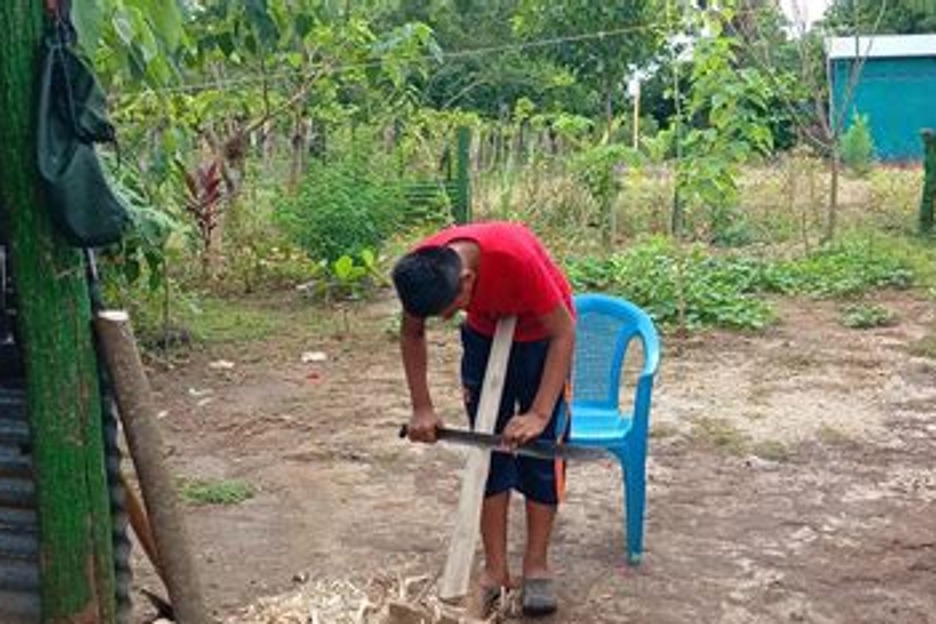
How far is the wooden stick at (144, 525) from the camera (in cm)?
344.7
